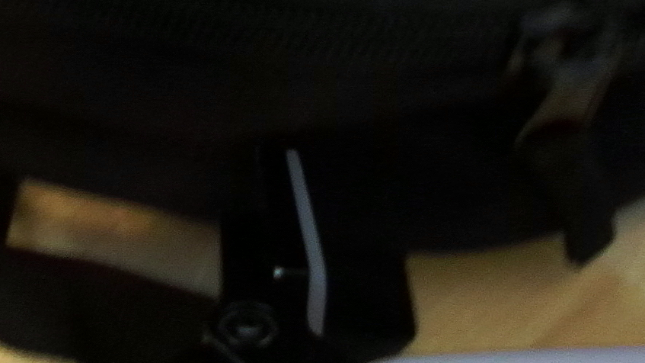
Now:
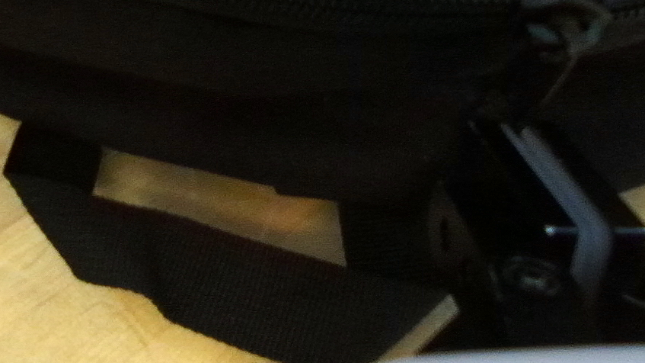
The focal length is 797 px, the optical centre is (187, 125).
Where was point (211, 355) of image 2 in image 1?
out of view
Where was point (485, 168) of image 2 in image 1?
moved
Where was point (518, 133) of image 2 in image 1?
moved
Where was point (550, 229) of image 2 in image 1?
on the gripper
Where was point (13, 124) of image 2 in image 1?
out of view
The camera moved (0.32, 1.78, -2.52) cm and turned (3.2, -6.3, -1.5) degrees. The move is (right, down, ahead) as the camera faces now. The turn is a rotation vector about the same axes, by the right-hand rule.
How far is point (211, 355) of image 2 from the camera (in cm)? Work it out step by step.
In image 1: out of view, so can't triangulate
Depth ≈ 20.0 cm
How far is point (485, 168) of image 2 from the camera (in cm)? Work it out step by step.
In image 1: it moved, so can't triangulate
Depth ≈ 14.3 cm
